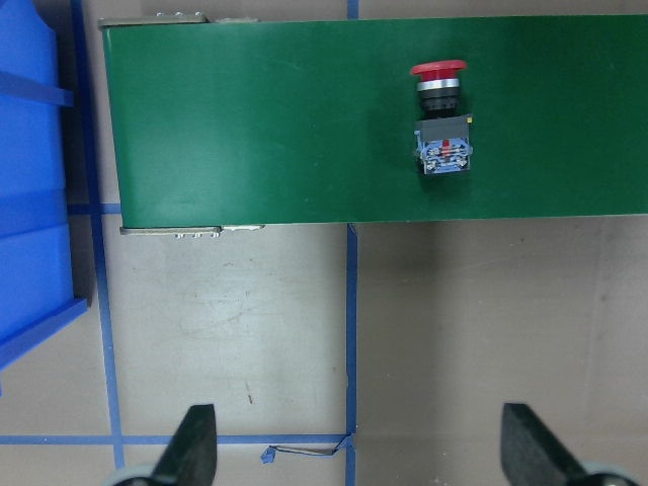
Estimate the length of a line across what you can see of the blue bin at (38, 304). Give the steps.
Actual span ≈ 26.0 cm
Edge pixels: (43, 23), (43, 340)
Apparent span = 340 - 23 = 317 px
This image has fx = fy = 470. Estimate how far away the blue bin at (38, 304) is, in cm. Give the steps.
Depth = focal length × actual span / apparent span = 470 × 26.0 / 317 = 38.5 cm
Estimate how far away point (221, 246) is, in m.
0.447
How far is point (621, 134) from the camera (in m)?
0.362
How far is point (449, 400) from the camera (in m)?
0.477
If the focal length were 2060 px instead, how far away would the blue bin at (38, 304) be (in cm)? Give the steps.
Depth = focal length × actual span / apparent span = 2060 × 26.0 / 317 = 169.0 cm
